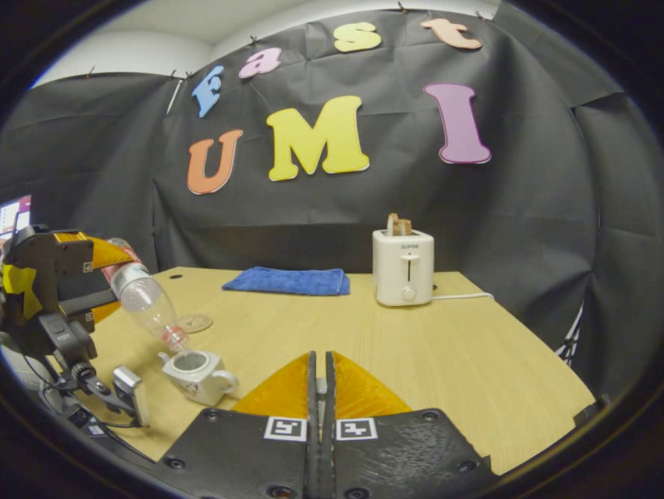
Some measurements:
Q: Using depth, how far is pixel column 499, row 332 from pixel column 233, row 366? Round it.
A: 43 cm
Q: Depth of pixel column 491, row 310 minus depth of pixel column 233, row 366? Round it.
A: 11 cm
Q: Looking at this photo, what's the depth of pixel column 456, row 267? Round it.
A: 66 cm
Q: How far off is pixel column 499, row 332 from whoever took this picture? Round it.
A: 31 cm
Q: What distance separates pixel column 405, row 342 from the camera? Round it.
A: 34 cm
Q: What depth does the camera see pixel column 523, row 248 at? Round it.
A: 53 cm
